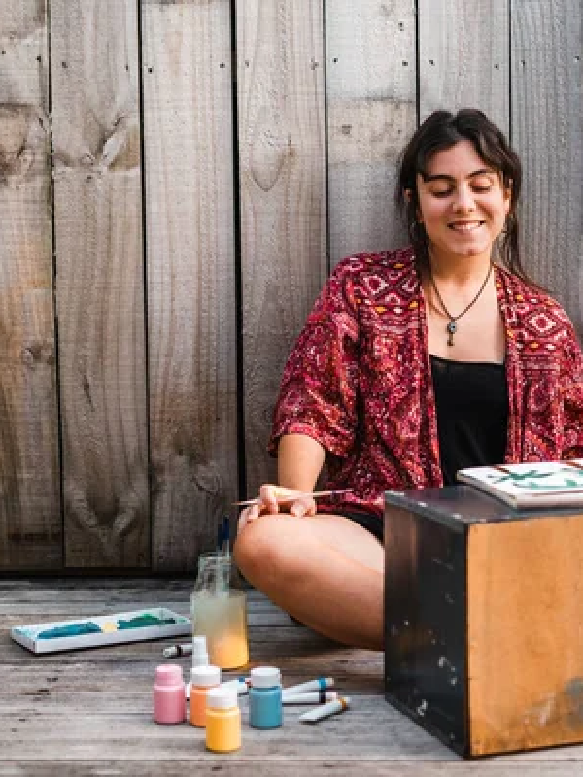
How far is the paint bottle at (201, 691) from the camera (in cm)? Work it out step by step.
Edges: (208, 665), (201, 728)
Real span ≈ 9.9 cm
Span in the image = √((208 − 201)² + (728 − 665)²) = 63 px
Focal length ≈ 1280 px
Distance from the camera = focal length × real span / span in the image = 1280 × 9.9 / 63 = 201.1 cm
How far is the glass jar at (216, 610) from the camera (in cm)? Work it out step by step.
Edges: (218, 550), (224, 670)
Real span ≈ 21.6 cm
Span in the image = √((224 − 218)² + (670 − 550)²) = 120 px
Distance from the camera = focal length × real span / span in the image = 1280 × 21.6 / 120 = 230.4 cm
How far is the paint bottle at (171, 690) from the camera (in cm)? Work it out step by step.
Edges: (168, 663), (168, 724)
Real span ≈ 9.7 cm
Span in the image = 724 − 663 = 61 px
Distance from the camera = focal length × real span / span in the image = 1280 × 9.7 / 61 = 203.5 cm
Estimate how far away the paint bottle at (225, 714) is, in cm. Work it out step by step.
Edges: (224, 683), (223, 753)
Real span ≈ 10.3 cm
Span in the image = √((224 − 223)² + (753 − 683)²) = 70 px
Distance from the camera = focal length × real span / span in the image = 1280 × 10.3 / 70 = 188.3 cm
